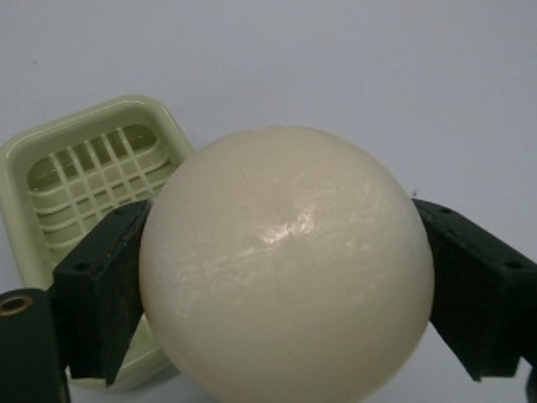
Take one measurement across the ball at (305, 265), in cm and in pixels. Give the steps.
Actual span ≈ 6.1 cm
Opposite edges: (140, 265), (432, 265)
Span in the image = 432 - 140 = 292 px
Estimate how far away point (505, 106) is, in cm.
24.0
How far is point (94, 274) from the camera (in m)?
0.07
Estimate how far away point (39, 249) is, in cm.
15.0
